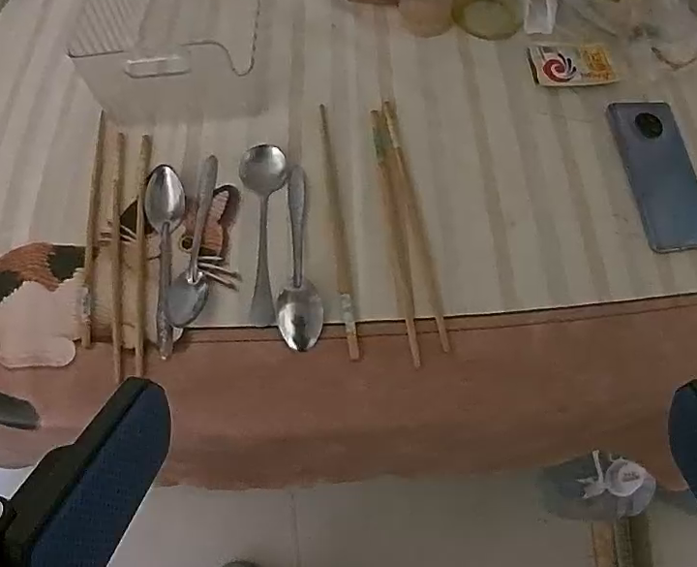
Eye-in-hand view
Query: Depth to the small box at column 570, row 66, please. (Unit: inches) Reply in plain English.
Result: In camera coordinates, the small box at column 570, row 66 has a depth of 21.0 inches.
Query: For this image, determine the depth of the blue phone at column 662, row 174. (Unit: inches) Reply in plain English.
Result: From where the picture was taken, the blue phone at column 662, row 174 is about 19.0 inches away.
Query: Tell me the distance between the camera and the spot at pixel column 679, row 25. (Unit: inches) Reply in plain English.
Result: From the lens, the spot at pixel column 679, row 25 is about 19.0 inches away.
Query: Please report the distance between the lens and the spot at pixel column 372, row 190. (Unit: inches) Reply in plain English.
Result: Measured from the camera, the spot at pixel column 372, row 190 is 19.6 inches away.
